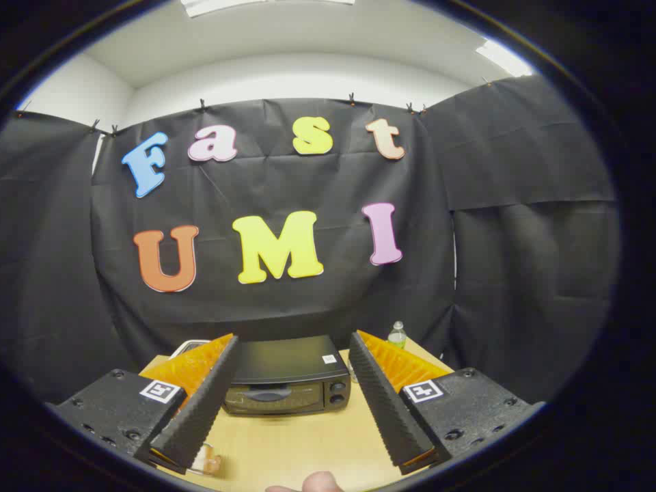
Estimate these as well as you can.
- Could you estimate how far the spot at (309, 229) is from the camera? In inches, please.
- 36.3 inches
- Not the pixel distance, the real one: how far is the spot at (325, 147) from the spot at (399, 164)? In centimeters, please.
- 39.7 centimeters
